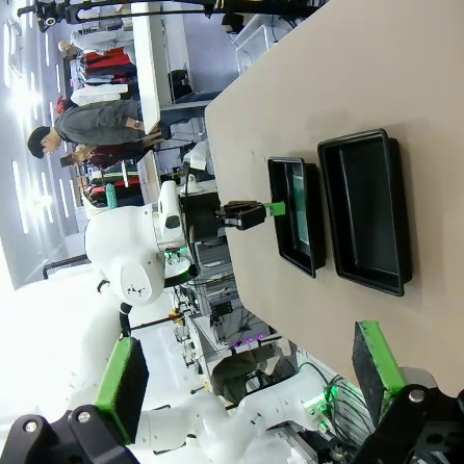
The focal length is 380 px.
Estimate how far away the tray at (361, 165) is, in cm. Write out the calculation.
Real size ≈ 19.0 cm
Edges: (356, 135), (379, 289)
Apparent size = √((379 − 356)² + (289 − 135)²) = 156 px
Depth = focal length × real size / apparent size = 380 × 19.0 / 156 = 46.3 cm
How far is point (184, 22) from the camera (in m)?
3.73
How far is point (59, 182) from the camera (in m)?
6.00
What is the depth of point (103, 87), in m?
3.87
